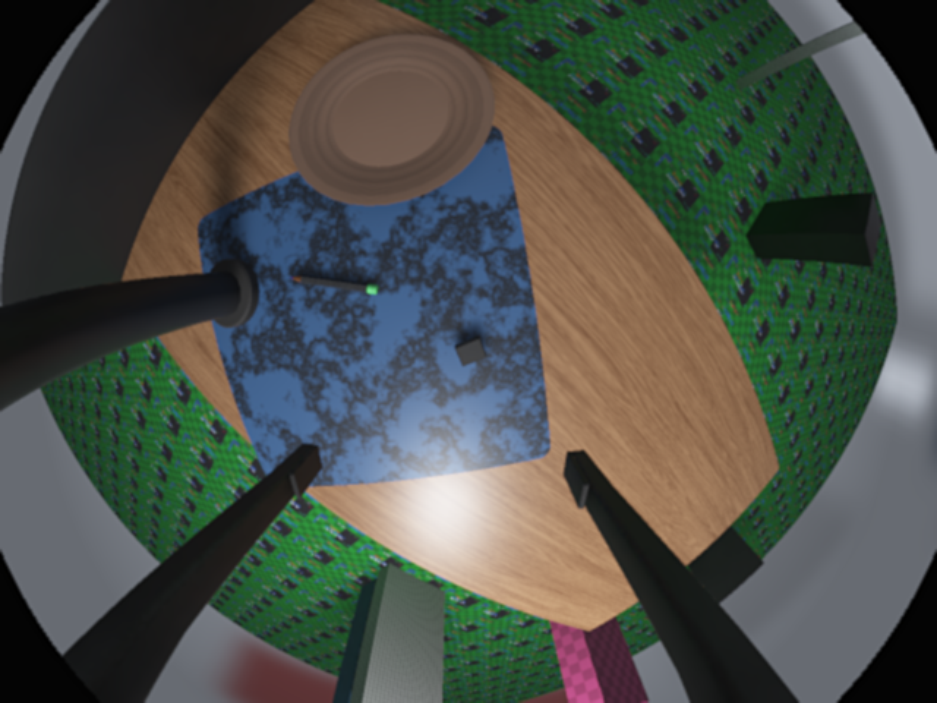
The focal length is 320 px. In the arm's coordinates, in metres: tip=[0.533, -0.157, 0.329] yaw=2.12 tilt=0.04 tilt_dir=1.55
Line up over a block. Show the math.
Block: pixel (470, 350)
Going straight down, the gripper lands at: (453, 330)
Offset right in the image ≈ 0.019 m
Offset up in the image ≈ -0.019 m
Image right, in the arm's axes = (cos(yaw), sin(yaw)) = (cos(2.12), sin(2.12)) = (-0.522, 0.853)
Image up, in the arm's axes = (-sin(yaw), cos(yaw)) = (-0.853, -0.522)
Move = offset right × image right + offset up × image up = 0.019 × (-0.522, 0.853) + (-0.019) × (-0.853, -0.522) = (0.006, 0.026) m
Goal = tip + move = (0.533, -0.157) + (0.006, 0.026) = (0.539, -0.131) m
Distance to move = √(0.006² + 0.026²) = 0.027 m
Lined up before moving (within 0.02 m)? 0.027 ≥ 0.02, so no
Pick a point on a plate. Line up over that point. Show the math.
Plate: pixel (391, 119)
Going straight down, the gripper lands at: (453, 330)
Offset right in the image ≈ -0.074 m
Offset up in the image ≈ 0.253 m
Image right, in the arm's axes = (cos(yaw), sin(yaw)) = (cos(2.12), sin(2.12)) = (-0.522, 0.853)
Image up, in the arm's axes = (-sin(yaw), cos(yaw)) = (-0.853, -0.522)
Move = offset right × image right + offset up × image up = -0.074 × (-0.522, 0.853) + 0.253 × (-0.853, -0.522) = (-0.177, -0.195) m
Goal = tip + move = (0.533, -0.157) + (-0.177, -0.195) = (0.356, -0.352) m
Distance to move = √((-0.177)² + (-0.195)²) = 0.263 m
Lined up before moving (within 0.02 m)? 0.263 ≥ 0.02, so no
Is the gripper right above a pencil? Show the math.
Pencil: pixel (337, 283)
Going straight down, the gripper lands at: (453, 330)
Offset right in the image ≈ -0.131 m
Offset up in the image ≈ 0.057 m
Image right, in the arm's axes = (cos(yaw), sin(yaw)) = (cos(2.12), sin(2.12)) = (-0.522, 0.853)
Image up, in the arm's axes = (-sin(yaw), cos(yaw)) = (-0.853, -0.522)
Move = offset right × image right + offset up × image up = -0.131 × (-0.522, 0.853) + 0.057 × (-0.853, -0.522) = (0.020, -0.141) m
Goal = tip + move = (0.533, -0.157) + (0.020, -0.141) = (0.553, -0.298) m
Distance to move = √(0.020² + (-0.141)²) = 0.142 m
Lined up (within 0.02 m)? 0.142 ≥ 0.02, so no
